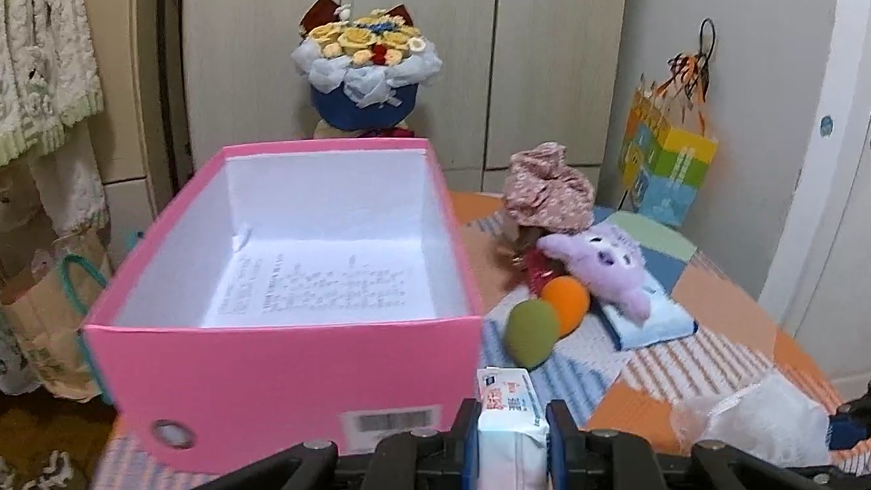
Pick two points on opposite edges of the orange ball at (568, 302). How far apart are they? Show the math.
Physical size ≈ 4.4 cm
Opposite edges: (554, 277), (580, 324)
Apparent size = √((580 − 554)² + (324 − 277)²) = 54 px
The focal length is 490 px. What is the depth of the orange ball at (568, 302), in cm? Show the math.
Depth = focal length × physical size / apparent size = 490 × 4.4 / 54 = 39.9 cm
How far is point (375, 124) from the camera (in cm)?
81.6
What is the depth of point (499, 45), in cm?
103.3
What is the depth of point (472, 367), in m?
0.230
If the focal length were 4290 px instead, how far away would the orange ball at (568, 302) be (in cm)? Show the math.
Depth = focal length × physical size / apparent size = 4290 × 4.4 / 54 = 349.6 cm
